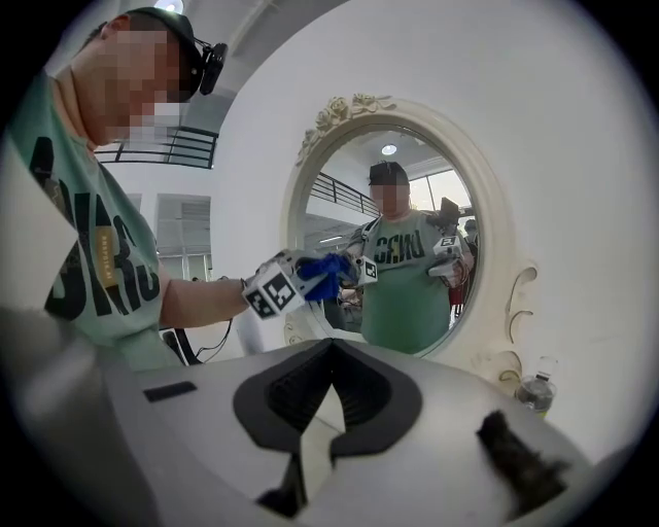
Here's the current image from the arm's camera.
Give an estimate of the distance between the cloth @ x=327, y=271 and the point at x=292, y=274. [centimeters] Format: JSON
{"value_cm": 8.1}
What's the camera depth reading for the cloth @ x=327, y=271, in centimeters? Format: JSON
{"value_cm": 35.4}
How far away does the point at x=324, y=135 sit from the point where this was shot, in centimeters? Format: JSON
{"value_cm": 32.4}
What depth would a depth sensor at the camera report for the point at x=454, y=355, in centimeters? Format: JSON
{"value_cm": 18.9}
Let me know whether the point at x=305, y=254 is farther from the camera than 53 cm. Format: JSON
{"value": false}
